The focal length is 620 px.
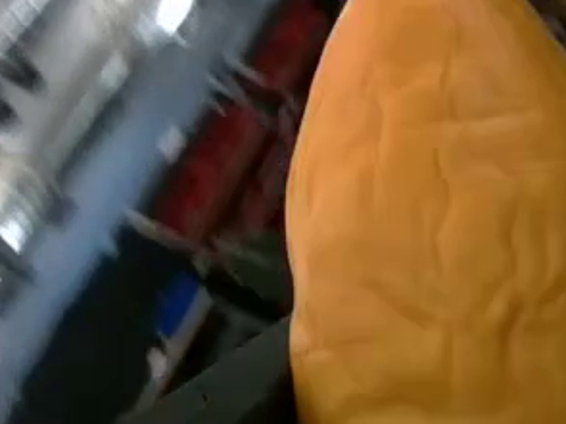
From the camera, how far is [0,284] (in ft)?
14.875

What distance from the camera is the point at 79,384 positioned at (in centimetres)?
441.2

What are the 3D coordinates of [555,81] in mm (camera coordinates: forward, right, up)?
(78, 36, 17)

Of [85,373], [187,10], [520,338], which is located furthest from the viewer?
[187,10]

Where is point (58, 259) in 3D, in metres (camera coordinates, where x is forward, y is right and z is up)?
(4.576, -1.487, -0.330)

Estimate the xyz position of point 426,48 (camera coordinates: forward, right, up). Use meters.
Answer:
(0.080, 0.019, 0.022)

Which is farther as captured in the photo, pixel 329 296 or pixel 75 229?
pixel 75 229

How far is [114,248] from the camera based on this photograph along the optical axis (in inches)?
182.42

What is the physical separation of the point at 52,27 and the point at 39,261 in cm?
155.5

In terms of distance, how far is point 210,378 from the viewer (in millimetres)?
78

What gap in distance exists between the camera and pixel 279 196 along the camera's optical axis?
4642 mm

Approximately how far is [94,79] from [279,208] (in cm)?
155.0

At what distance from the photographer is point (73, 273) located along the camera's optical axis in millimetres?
4565

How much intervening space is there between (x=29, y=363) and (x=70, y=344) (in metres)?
0.278

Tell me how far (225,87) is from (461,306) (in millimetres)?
4808

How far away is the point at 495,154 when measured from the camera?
0.074 m

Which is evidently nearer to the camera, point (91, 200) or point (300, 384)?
point (300, 384)

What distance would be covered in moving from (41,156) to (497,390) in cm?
480.6

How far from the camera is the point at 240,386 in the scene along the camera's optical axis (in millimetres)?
75

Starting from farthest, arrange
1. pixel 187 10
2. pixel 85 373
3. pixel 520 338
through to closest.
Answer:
1. pixel 187 10
2. pixel 85 373
3. pixel 520 338

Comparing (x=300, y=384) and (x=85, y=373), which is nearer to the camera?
(x=300, y=384)

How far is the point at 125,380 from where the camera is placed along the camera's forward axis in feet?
14.522

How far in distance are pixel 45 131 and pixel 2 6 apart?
0.835 metres
